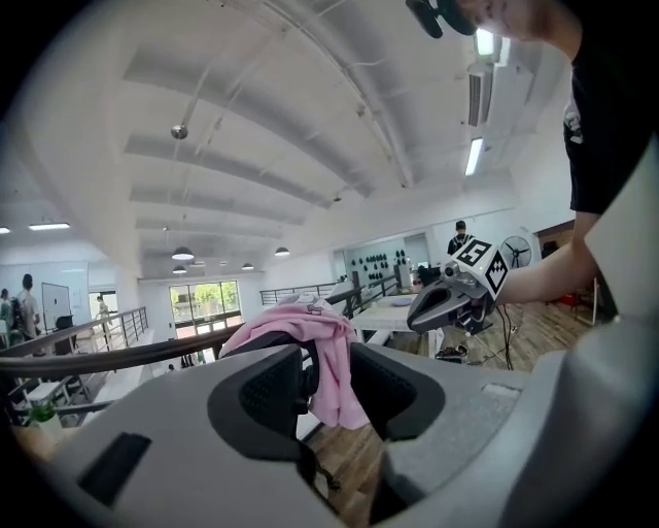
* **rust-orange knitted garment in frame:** nope
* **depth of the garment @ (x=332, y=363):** 0.23 m
